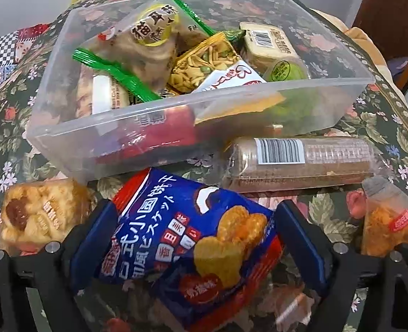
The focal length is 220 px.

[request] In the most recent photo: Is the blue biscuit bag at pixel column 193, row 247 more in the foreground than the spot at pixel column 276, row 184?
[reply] Yes
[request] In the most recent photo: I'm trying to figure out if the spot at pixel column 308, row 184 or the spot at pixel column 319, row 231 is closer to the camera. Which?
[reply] The spot at pixel column 319, row 231, I think.
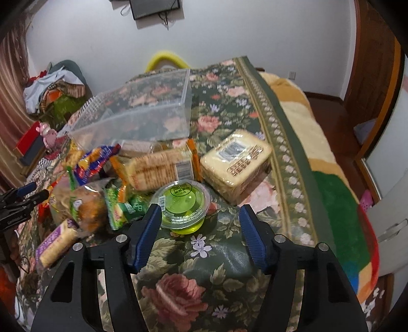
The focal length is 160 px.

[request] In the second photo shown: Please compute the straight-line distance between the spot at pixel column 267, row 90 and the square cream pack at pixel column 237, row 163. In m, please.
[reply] Approximately 0.272 meters.
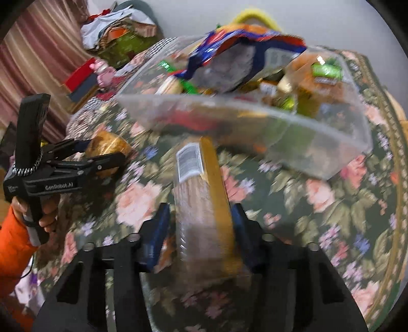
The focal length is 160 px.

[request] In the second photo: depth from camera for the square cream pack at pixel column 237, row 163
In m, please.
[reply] Estimated at 0.159 meters.
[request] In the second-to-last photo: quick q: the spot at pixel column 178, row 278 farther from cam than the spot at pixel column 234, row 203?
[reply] No
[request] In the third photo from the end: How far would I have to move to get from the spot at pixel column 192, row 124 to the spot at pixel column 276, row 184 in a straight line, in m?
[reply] Best guess: 0.061 meters.
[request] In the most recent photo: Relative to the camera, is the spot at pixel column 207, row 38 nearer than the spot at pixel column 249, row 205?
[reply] Yes
